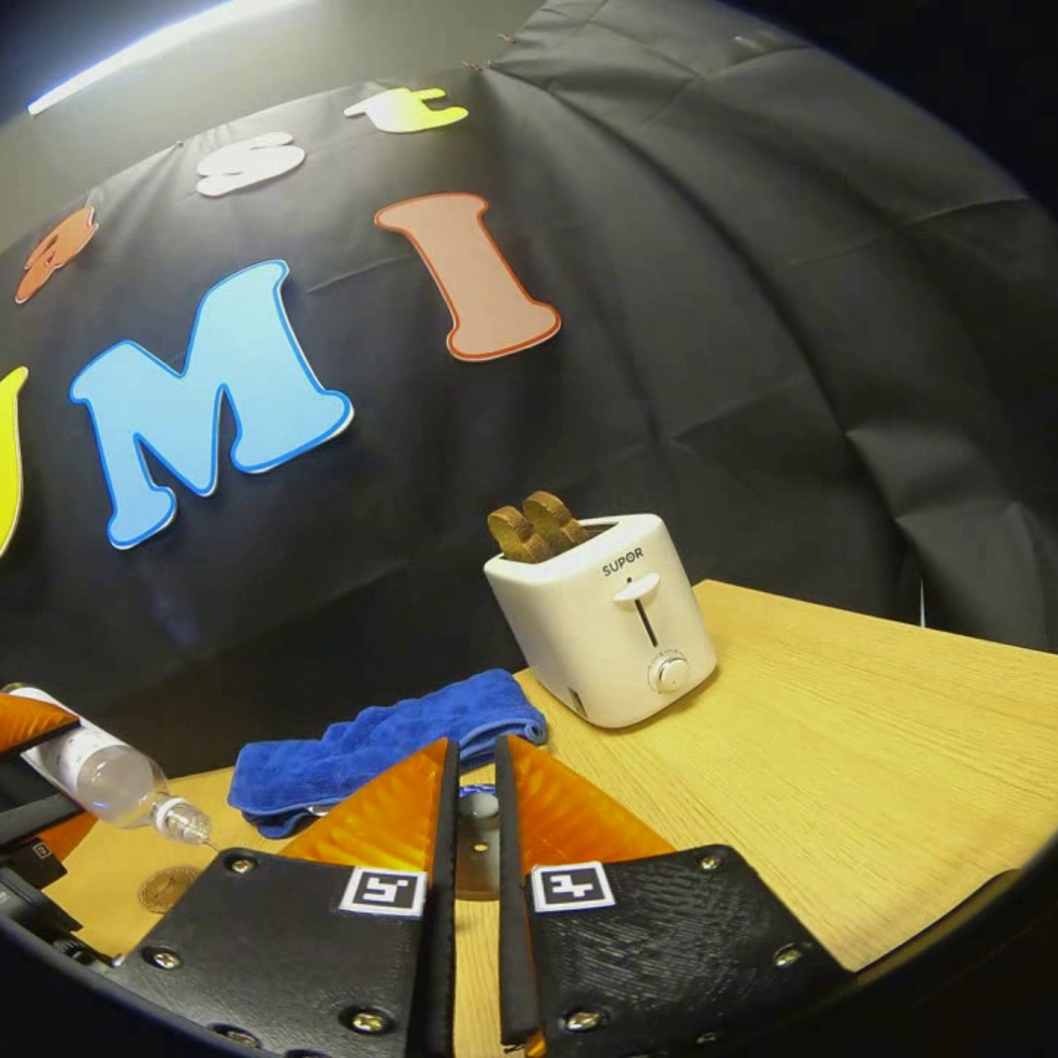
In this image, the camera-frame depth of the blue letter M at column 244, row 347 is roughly 47 centimeters.
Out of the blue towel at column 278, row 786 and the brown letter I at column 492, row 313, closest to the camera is the blue towel.
